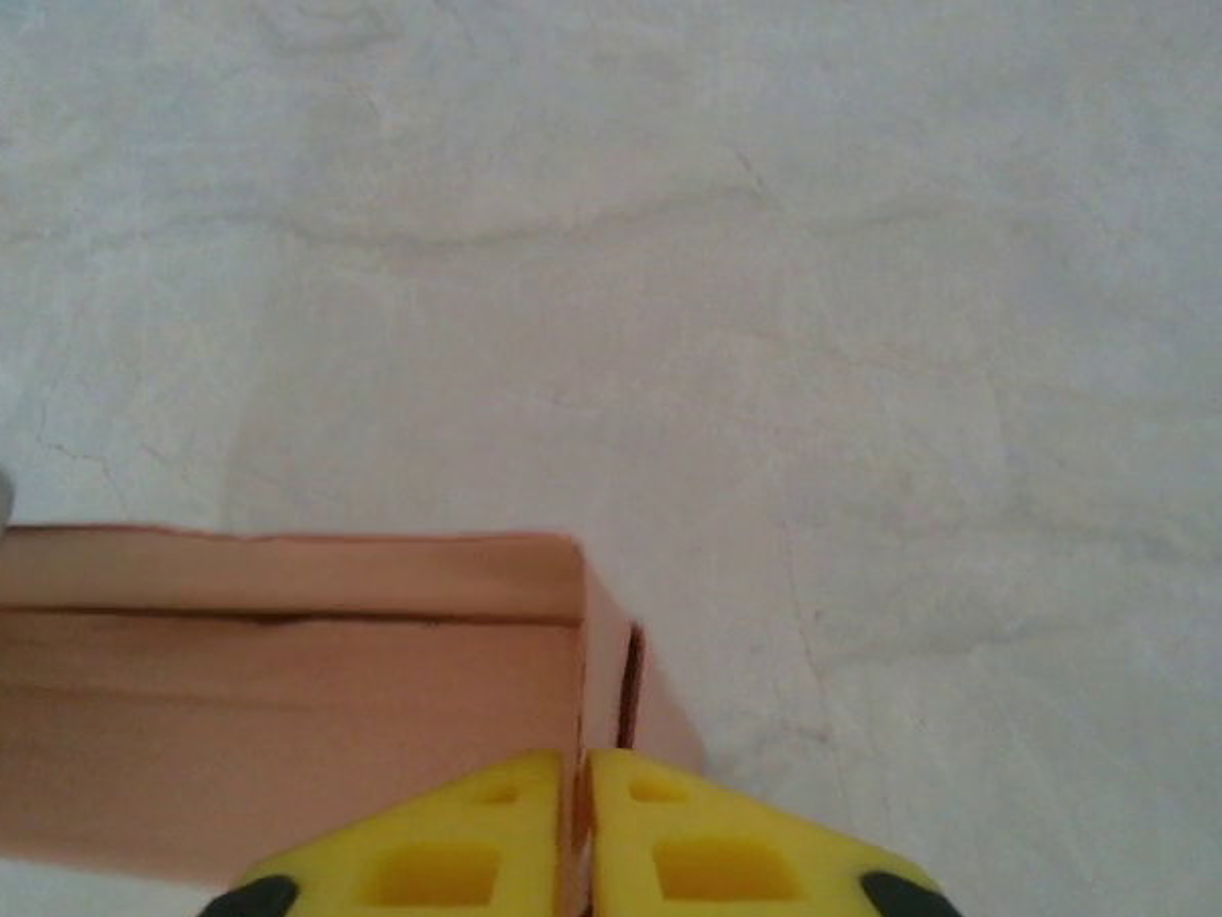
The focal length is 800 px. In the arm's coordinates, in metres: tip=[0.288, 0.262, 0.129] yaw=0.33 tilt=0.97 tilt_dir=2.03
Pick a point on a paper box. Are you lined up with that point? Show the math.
Paper box: at (287, 671)
Spot straight below the gripper: (664, 863)
Gap right in the image ≈ -0.047 m
Gap up in the image ≈ 0.021 m
Image right, in the arm's axes = (cos(yaw), sin(yaw)) = (cos(0.33), sin(0.33)) = (0.946, 0.324)
Image up, in the arm's axes = (-sin(yaw), cos(yaw)) = (-0.324, 0.946)
Move = gap right × image right + gap up × image up = -0.047 × (0.946, 0.324) + 0.021 × (-0.324, 0.946) = (-0.051, 0.005) m
Goal = tip + move = (0.288, 0.262) + (-0.051, 0.005) = (0.237, 0.267) m
Length of the move = √((-0.051)² + 0.005²) = 0.051 m
Lined up (within 0.02 m)? 0.051 ≥ 0.02, so no
